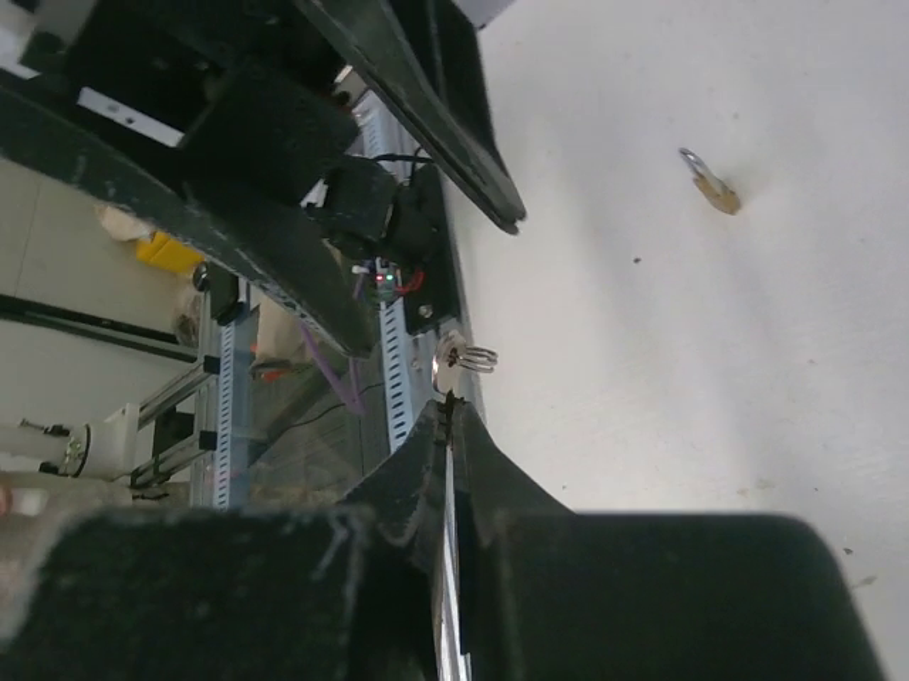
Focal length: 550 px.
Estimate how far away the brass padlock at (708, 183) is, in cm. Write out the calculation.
Physical size: about 5.5 cm
Edge pixels: (682, 157), (736, 211)
Size in the image = sqrt((736 - 682)^2 + (211 - 157)^2) = 76 px
Depth = focal length * physical size / size in the image = 550 * 5.5 / 76 = 39.8 cm
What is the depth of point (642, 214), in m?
0.44
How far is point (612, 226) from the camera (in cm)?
45.8
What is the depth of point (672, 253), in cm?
41.8
